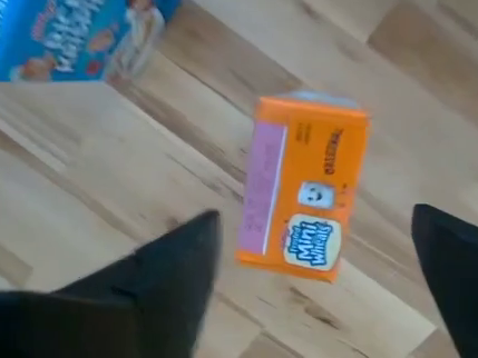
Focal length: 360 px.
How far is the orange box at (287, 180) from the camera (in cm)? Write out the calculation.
Actual size ≈ 4.2 cm
Opposite edges: (247, 172), (354, 194)
Size in the image = √((354 - 247)² + (194 - 172)²) = 109 px
Distance from the camera = focal length × actual size / size in the image = 360 × 4.2 / 109 = 13.9 cm
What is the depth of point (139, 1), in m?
0.211
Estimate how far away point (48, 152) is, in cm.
29.2
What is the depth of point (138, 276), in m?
0.064
